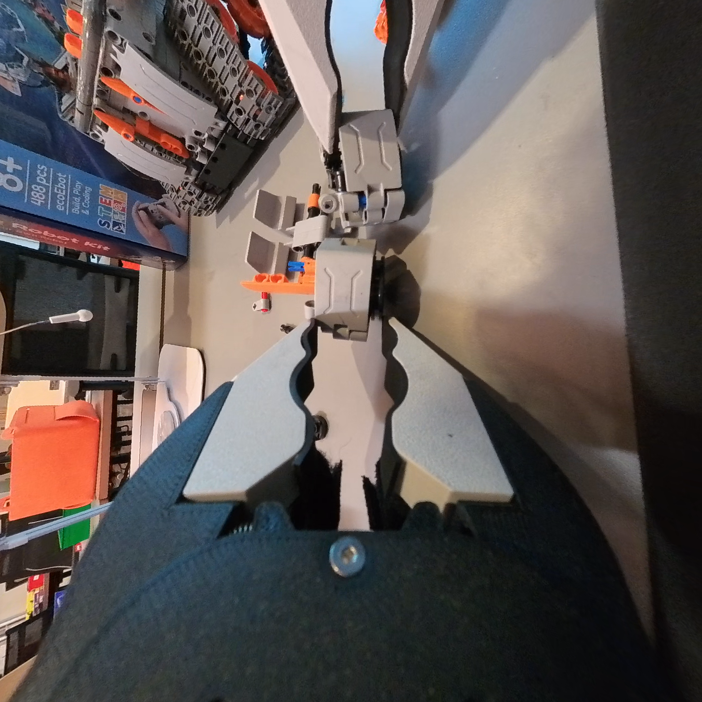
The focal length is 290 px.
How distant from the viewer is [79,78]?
18.4 centimetres

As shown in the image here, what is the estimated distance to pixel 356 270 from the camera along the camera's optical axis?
0.402 ft

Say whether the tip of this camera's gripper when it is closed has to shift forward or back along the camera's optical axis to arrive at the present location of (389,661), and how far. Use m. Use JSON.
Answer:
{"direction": "back", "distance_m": 0.113}

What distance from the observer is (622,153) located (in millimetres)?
86

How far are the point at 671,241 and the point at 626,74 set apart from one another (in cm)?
5.2

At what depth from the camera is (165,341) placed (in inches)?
16.92

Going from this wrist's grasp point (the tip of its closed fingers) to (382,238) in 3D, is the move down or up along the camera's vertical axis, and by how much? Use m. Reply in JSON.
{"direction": "up", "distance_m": 0.045}

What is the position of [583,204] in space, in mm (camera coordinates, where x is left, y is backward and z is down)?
(-79, -100, -50)

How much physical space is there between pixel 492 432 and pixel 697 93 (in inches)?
3.76

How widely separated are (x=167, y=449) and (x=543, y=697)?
79mm

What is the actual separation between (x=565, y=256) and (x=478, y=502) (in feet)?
0.299

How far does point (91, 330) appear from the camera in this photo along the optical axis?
3.850 ft

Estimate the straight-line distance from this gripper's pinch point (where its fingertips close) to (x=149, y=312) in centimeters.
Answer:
49.0

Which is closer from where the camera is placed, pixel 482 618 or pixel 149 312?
pixel 482 618

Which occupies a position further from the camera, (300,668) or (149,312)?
(149,312)

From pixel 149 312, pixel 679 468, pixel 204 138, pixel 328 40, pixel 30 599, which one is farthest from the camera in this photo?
pixel 30 599

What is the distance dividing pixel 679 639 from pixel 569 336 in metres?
0.082

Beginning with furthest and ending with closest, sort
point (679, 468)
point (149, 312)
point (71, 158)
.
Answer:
point (149, 312) → point (71, 158) → point (679, 468)

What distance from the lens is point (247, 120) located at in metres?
0.215

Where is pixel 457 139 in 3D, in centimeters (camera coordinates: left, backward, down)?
(-4.8, -13.2, -9.5)

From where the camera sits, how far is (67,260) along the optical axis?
3.625 ft

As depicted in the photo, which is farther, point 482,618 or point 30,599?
point 30,599

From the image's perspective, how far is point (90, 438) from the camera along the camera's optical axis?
1321mm

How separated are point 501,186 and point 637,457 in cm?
10.6

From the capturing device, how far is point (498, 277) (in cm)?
11.8

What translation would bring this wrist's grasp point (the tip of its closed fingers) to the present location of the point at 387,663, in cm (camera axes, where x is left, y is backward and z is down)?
(-0.5, 11.3, 5.7)

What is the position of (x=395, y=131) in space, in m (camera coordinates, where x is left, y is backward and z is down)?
(-0.019, -0.124, -0.093)
